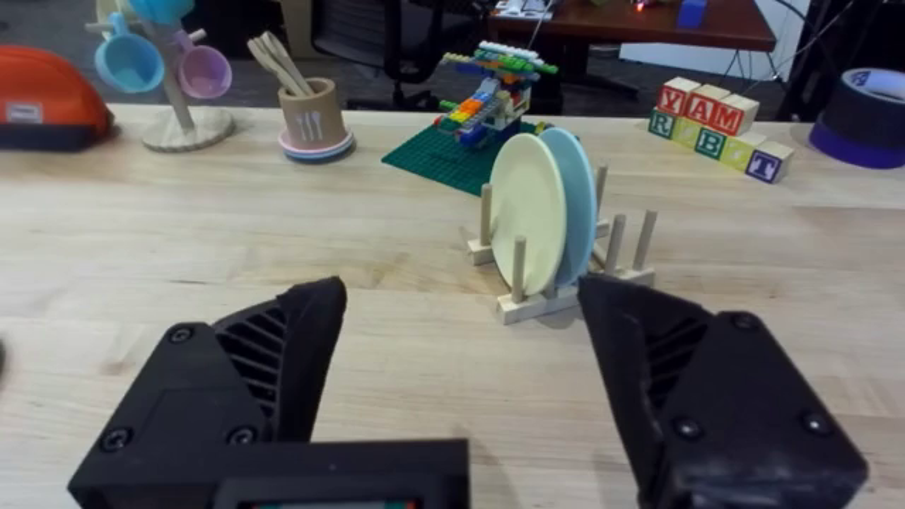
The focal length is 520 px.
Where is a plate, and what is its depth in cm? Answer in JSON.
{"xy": [529, 197], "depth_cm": 35.7}
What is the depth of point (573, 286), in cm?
38.0
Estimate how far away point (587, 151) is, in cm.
57.1
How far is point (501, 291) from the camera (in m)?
0.404
